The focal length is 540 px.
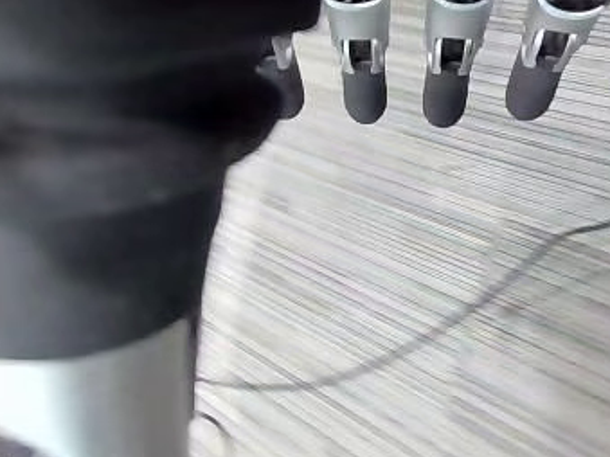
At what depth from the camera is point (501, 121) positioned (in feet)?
2.106

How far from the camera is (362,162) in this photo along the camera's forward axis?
2.538 feet

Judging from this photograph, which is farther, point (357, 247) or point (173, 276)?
point (357, 247)

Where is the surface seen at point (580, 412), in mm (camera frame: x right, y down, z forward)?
(304, 204, 577)

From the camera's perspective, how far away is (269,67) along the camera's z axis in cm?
14.0

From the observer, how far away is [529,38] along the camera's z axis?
139mm

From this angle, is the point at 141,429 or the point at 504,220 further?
the point at 504,220

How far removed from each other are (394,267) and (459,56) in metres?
0.590

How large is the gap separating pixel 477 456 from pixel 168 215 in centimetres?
69.2

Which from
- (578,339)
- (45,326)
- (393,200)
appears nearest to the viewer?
(45,326)

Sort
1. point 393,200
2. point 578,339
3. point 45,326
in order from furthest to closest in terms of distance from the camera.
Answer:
point 393,200, point 578,339, point 45,326

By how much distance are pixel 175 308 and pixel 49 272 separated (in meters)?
0.016

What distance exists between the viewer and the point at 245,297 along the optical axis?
92.6 cm

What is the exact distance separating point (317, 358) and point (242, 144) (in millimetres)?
785

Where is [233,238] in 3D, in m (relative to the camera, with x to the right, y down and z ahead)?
(-0.120, 0.017, 0.949)

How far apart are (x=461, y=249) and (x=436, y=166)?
0.113 metres

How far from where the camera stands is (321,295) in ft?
2.691

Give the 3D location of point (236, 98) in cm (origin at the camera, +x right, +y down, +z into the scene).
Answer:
(-0.8, -1.5, 6.2)

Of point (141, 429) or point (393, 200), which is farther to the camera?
point (393, 200)

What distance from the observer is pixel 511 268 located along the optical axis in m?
0.629

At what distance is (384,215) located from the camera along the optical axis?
2.454ft

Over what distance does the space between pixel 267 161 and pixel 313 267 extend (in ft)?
0.649

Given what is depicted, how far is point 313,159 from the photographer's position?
83.2 centimetres
